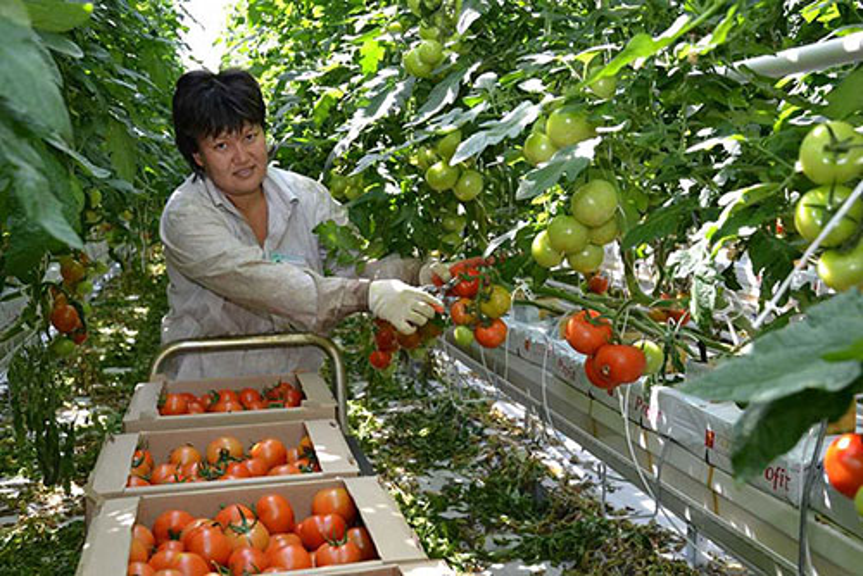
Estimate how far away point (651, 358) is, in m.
2.07
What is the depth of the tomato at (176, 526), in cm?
171.2
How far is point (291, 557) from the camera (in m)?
1.59
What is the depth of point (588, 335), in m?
2.00
